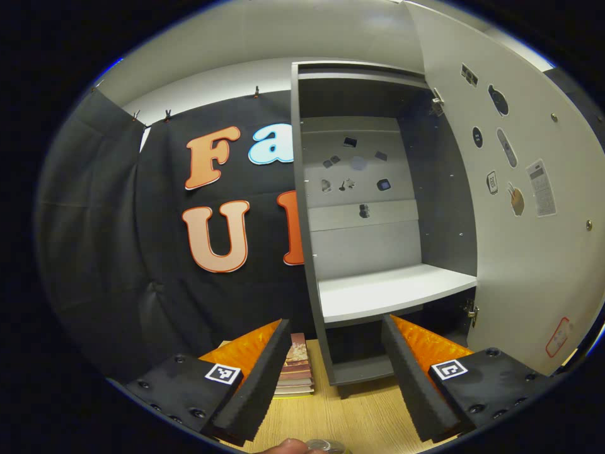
Prompt: From the camera, how far is the spot at pixel (x=272, y=141) in centimetres? Round it.
Response: I'd estimate 76 cm.

Prompt: Distance of the spot at pixel (x=257, y=323) from the lens in centimetres? Round it.
Response: Roughly 75 cm from the viewpoint.

Prompt: In this photo, does the spot at pixel (x=452, y=361) lie less than 13 cm from the point the shot was taken from? Write 1 for yes and 0 for no.
Response: 1

Prompt: Which of the spot at pixel (x=177, y=220) and the spot at pixel (x=328, y=178) is at the greater distance from the camera?
Response: The more distant is the spot at pixel (x=177, y=220).

